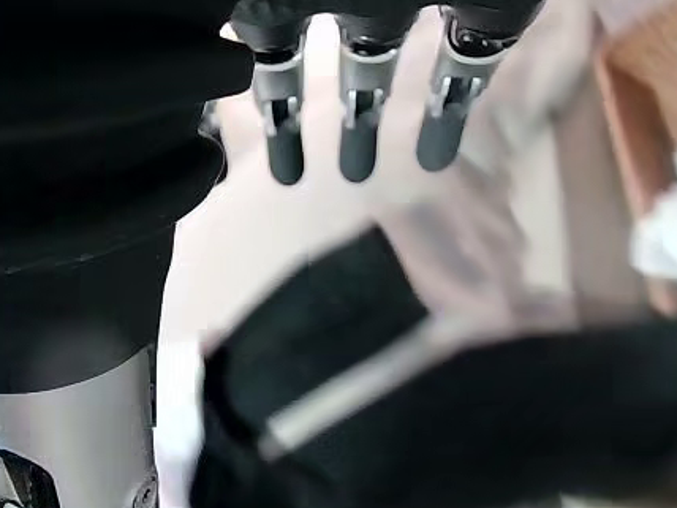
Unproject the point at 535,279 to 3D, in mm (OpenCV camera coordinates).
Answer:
(185, 26, 497)

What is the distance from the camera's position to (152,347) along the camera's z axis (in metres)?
0.074

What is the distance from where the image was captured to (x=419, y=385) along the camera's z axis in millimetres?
392

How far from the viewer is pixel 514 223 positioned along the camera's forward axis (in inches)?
21.02

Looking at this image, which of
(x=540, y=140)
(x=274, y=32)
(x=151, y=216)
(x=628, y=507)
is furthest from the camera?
(x=540, y=140)

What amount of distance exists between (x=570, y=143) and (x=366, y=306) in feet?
1.009

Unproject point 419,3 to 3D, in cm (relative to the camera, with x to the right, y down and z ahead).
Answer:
(1.5, -4.8, 10.5)

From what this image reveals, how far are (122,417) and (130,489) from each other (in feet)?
0.052

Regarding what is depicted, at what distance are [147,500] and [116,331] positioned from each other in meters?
0.038

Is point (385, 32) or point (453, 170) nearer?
point (385, 32)

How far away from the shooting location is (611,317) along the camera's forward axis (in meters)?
0.459

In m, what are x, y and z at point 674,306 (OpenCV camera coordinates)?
(0.274, 0.045, 0.440)

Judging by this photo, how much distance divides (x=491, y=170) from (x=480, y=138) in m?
0.035

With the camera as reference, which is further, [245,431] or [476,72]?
[245,431]

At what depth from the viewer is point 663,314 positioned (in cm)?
43.9

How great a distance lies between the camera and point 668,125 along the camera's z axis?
1.926 feet

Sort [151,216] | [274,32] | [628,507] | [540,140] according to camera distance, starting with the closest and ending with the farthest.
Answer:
1. [151,216]
2. [274,32]
3. [628,507]
4. [540,140]

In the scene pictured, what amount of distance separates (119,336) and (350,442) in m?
0.332

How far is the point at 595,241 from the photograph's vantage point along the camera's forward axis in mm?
500

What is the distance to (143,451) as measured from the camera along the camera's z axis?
7.8cm

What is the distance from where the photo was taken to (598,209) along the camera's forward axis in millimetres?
516

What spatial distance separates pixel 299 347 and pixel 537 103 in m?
0.385

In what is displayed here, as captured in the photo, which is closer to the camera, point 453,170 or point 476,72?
point 476,72
